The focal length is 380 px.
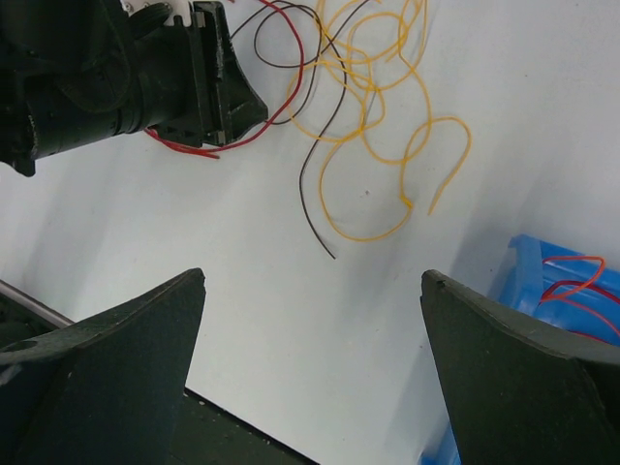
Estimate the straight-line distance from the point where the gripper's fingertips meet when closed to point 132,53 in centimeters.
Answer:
16.7

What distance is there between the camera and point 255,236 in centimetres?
37.9

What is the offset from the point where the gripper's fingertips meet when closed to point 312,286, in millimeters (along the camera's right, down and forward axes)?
(-1, 31, 208)

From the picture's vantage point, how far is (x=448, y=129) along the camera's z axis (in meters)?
0.336

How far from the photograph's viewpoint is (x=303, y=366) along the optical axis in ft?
1.157

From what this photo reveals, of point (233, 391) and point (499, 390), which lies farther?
point (233, 391)

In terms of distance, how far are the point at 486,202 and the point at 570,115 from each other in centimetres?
9.7

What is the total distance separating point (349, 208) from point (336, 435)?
0.675 feet

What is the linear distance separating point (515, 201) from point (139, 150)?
0.391 metres

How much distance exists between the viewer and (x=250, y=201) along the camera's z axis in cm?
38.4

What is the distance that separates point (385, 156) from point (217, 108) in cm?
15.4

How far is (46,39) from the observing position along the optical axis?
171 millimetres

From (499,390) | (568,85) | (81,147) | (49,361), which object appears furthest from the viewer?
(81,147)

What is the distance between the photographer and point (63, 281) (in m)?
0.443

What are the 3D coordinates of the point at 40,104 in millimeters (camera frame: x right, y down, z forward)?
(-140, -67, 192)

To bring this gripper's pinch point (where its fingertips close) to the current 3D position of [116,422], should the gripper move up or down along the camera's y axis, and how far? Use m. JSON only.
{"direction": "down", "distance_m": 0.025}

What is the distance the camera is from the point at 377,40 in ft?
1.188

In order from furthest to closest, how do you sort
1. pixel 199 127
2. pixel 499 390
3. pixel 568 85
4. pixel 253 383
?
pixel 253 383
pixel 568 85
pixel 199 127
pixel 499 390

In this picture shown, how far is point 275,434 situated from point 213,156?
284mm

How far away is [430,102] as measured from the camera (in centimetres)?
34.2

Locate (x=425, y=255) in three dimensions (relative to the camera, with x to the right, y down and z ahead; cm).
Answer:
(9.7, 1.8, 33.1)

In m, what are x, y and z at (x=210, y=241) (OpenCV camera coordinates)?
(-0.107, 0.007, 0.393)

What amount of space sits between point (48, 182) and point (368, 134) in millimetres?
396

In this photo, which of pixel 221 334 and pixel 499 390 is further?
pixel 221 334

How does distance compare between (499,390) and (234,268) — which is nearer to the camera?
(499,390)

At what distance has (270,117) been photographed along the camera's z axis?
38.7 centimetres

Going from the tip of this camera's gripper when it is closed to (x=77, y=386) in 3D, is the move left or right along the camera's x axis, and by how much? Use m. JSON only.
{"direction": "left", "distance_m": 0.043}
